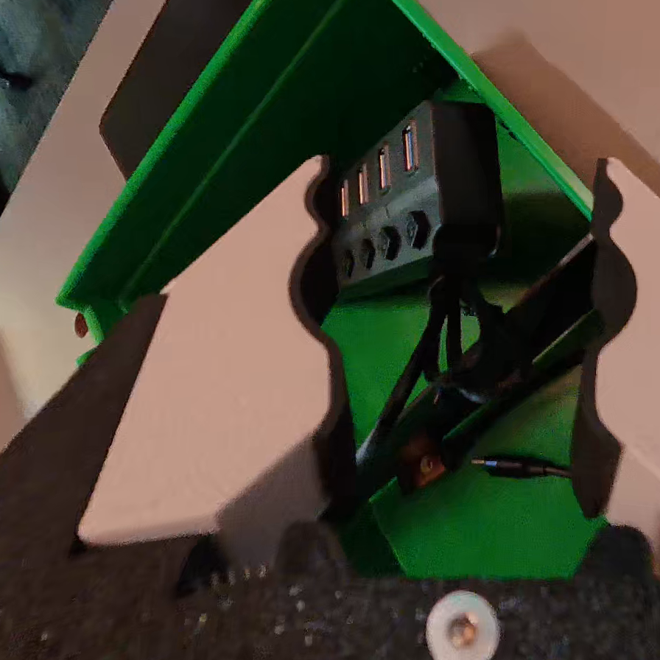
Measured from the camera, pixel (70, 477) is 7.8 cm away.
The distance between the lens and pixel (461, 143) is 15.7 cm.
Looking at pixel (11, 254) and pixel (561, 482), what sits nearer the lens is pixel (561, 482).
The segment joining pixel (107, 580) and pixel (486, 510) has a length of 22.7 cm.
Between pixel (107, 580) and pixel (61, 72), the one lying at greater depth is pixel (61, 72).
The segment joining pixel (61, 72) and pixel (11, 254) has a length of 179.8 cm.
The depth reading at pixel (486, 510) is 26.9 cm.
